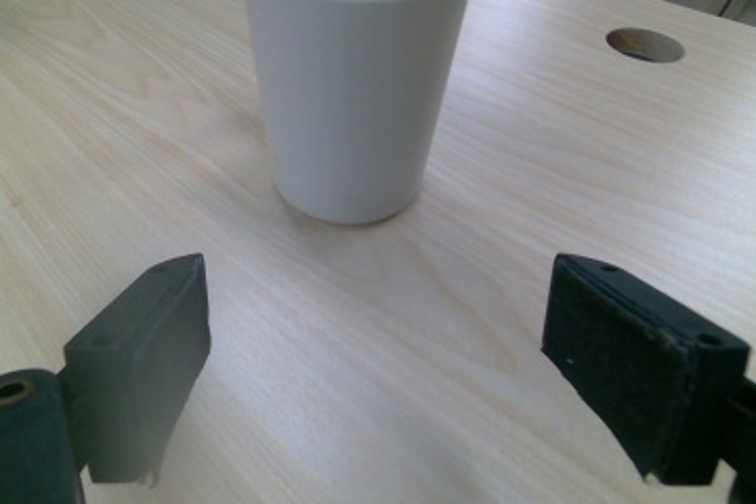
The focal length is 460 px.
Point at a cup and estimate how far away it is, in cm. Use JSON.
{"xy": [353, 99], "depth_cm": 14.8}
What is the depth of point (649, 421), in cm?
6.9
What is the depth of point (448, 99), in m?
0.266
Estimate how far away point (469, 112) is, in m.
0.258
